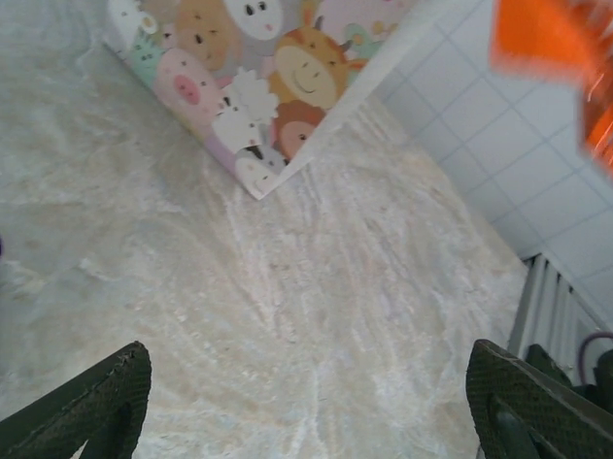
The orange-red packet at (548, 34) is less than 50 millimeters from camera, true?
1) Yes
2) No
2
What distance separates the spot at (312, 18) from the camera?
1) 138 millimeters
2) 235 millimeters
2
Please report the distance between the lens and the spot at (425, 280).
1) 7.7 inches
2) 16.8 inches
2
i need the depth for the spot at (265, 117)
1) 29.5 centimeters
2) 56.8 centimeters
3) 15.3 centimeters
1
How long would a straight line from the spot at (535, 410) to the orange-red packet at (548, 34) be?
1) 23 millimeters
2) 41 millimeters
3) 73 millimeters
3
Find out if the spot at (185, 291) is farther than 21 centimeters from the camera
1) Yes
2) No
1
